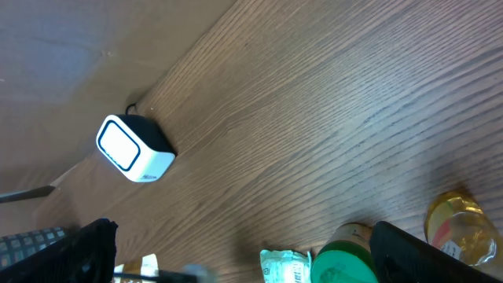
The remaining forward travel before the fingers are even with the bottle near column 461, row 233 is 3.2 inches.
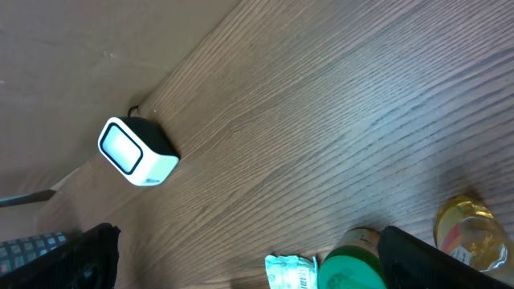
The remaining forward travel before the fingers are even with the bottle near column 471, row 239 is 3.1 inches.
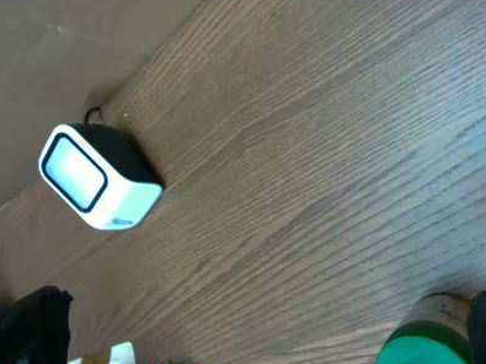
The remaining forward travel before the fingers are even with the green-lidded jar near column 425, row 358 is 4.0 inches.
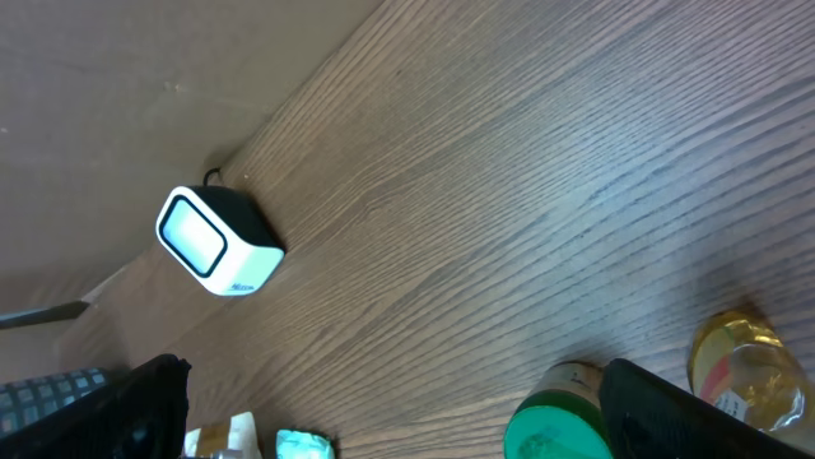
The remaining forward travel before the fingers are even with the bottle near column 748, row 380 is 3.1 inches.
